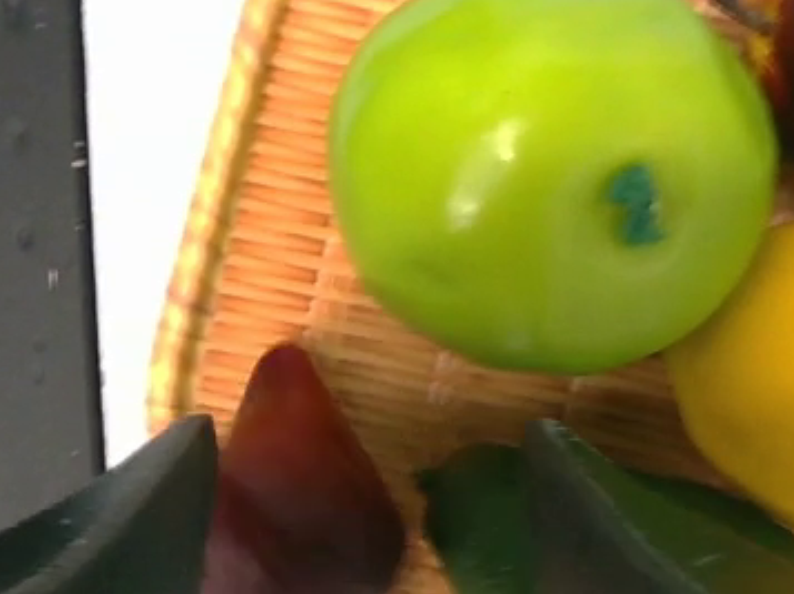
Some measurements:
Question: Give a pixel on the green apple, and its distance along the optical axis in centimeters. Not visible? Then just say 'not visible'.
Answer: [554, 154], 13 centimeters

